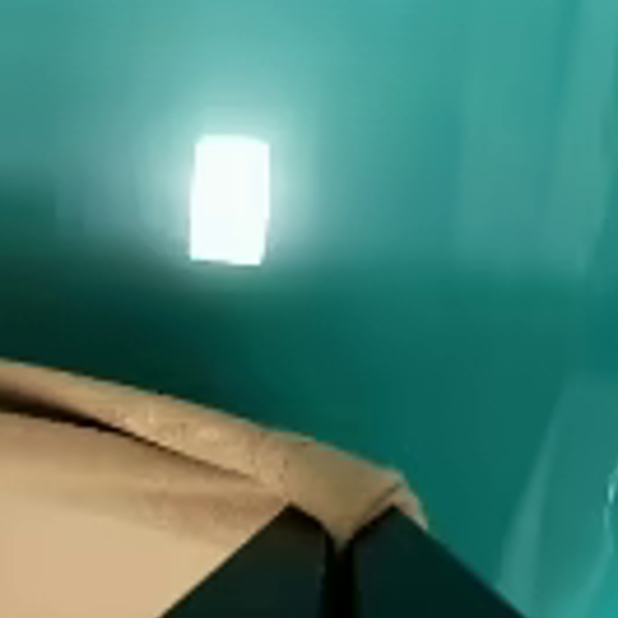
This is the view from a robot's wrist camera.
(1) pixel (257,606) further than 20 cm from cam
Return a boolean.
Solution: False
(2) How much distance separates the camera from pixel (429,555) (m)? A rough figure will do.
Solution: Estimated at 0.14 m.
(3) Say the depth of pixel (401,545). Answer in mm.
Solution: 140 mm or so.
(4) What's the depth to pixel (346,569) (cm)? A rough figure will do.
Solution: It's about 14 cm away.
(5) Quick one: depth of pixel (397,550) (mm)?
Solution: 138 mm.
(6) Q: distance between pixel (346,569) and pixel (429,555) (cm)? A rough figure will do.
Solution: roughly 1 cm
